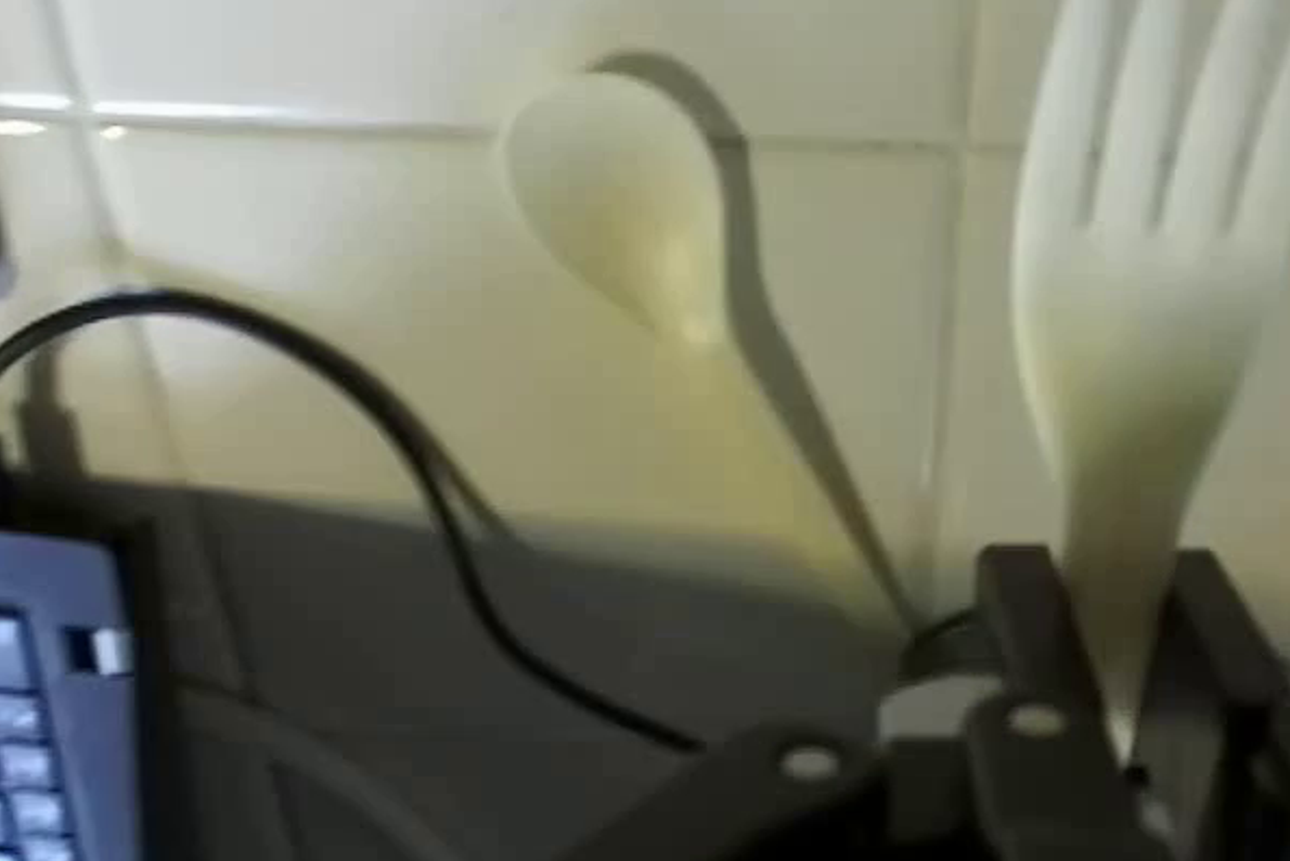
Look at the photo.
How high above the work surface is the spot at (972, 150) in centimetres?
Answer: Approx. 0.0 centimetres
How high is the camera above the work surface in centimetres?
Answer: Approx. 25.9 centimetres
